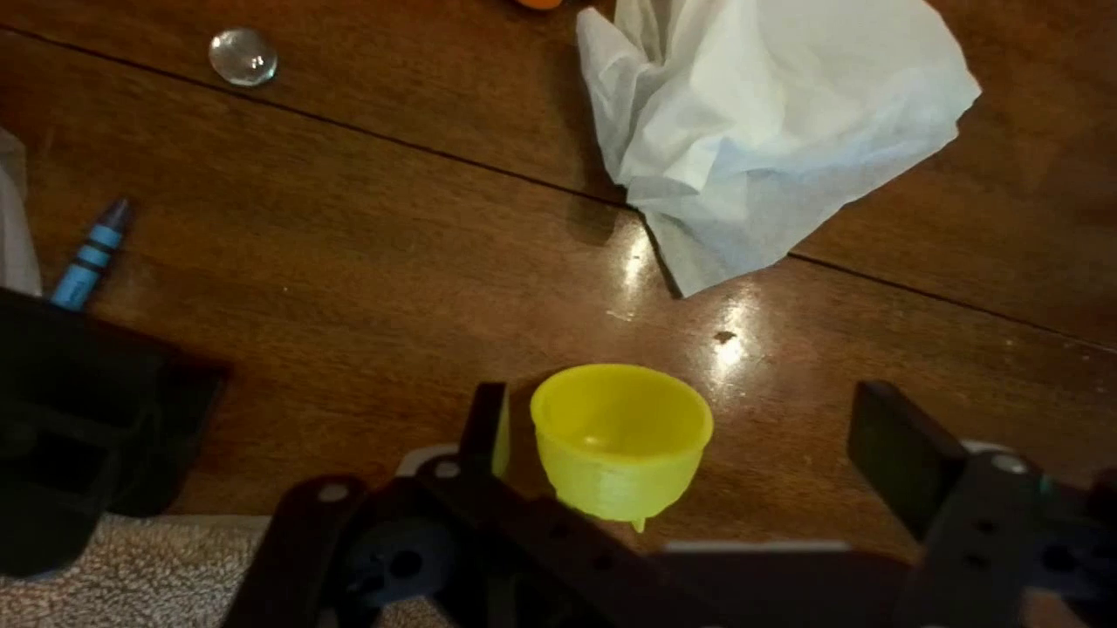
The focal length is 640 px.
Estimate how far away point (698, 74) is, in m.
0.222
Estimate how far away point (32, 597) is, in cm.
19.1
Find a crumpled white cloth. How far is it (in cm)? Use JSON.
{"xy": [768, 131], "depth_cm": 23.6}
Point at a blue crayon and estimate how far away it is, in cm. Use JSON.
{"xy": [87, 262], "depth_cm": 20.0}
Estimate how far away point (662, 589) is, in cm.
7.7
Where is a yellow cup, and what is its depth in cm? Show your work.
Pixel: (620, 472)
Endpoints: (530, 413), (697, 467)
Size in pixels = √((697 − 530)² + (467 − 413)²) = 176 px
Physical size ≈ 5.5 cm
Distance from the camera = focal length × physical size / size in pixels = 640 × 5.5 / 176 = 20.0 cm
